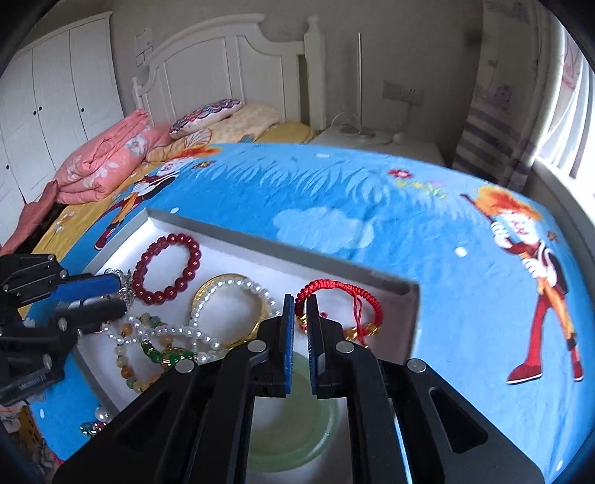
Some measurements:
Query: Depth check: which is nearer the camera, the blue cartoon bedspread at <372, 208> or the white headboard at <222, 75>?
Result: The blue cartoon bedspread.
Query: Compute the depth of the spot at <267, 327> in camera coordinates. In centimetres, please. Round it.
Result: 9cm.
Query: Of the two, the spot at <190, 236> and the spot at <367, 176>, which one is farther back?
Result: The spot at <367, 176>.
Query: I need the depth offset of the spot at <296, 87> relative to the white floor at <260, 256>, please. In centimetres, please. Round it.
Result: 71cm.
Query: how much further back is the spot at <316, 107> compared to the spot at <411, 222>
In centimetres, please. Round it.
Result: 70cm.
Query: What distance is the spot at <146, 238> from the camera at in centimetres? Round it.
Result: 23cm.
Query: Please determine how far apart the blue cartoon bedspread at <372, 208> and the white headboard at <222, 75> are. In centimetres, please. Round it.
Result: 124cm.
